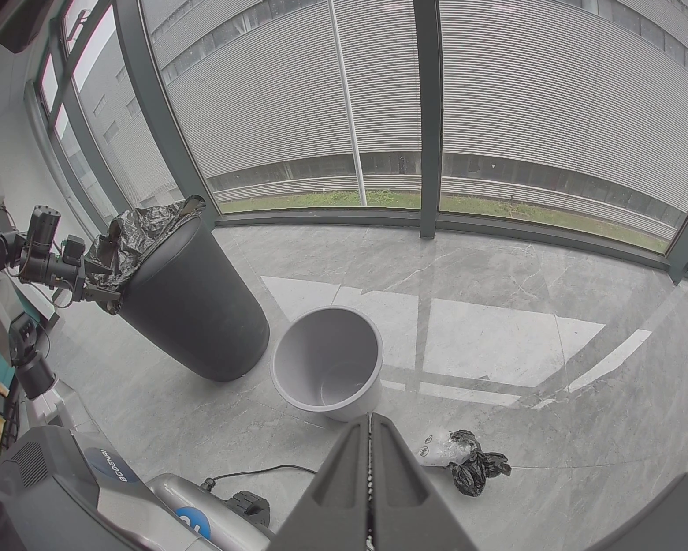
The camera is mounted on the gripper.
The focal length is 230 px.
the depth at the point at x=221, y=392 (cm)?
65.9 centimetres
is the point at x=345, y=174 more distant from the lens than the point at x=191, y=436
Return a boolean.
true
Distance of the point at x=268, y=140 from camera < 76 centimetres? Return a boolean.
false
How far do you reckon the point at x=210, y=347 is from the point at x=543, y=165 (cm)?
135.1 centimetres
